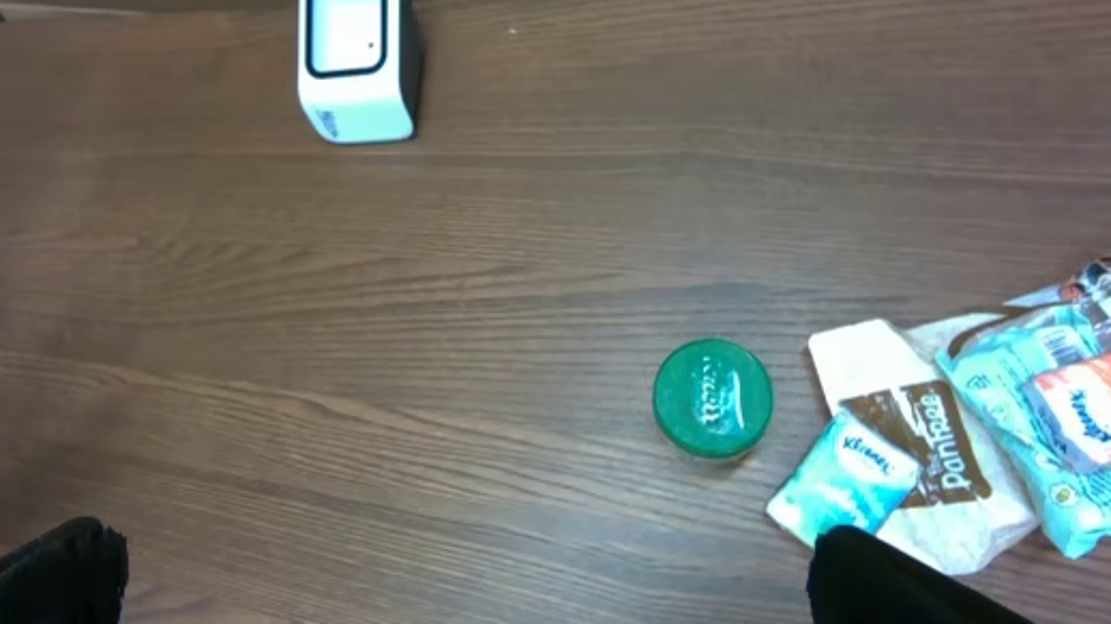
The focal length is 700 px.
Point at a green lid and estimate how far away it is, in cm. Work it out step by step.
Location: (713, 393)
Edge pixels: (653, 397), (773, 397)
Apparent span = 773 - 653 = 120 px
Real span ≈ 6.4 cm
Distance from the camera = focal length * real span / apparent span = 700 * 6.4 / 120 = 37.3 cm
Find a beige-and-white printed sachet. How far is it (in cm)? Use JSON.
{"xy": [912, 432], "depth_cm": 40.2}
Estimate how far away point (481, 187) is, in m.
0.565
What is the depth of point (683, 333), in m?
0.485
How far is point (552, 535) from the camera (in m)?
0.467
